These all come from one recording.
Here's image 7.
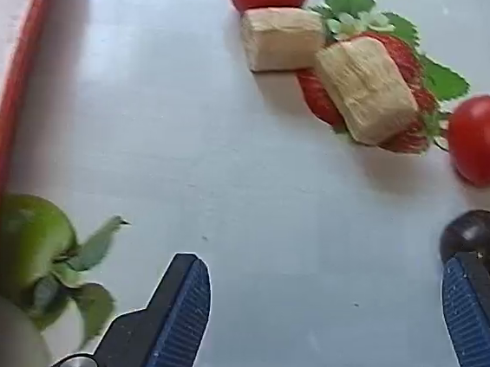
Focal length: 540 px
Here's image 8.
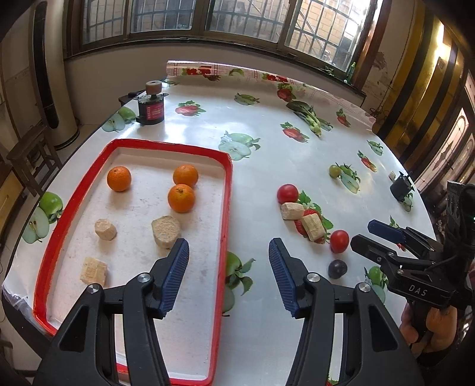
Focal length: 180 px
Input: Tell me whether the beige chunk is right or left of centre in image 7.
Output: right
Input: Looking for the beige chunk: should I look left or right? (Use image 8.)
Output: left
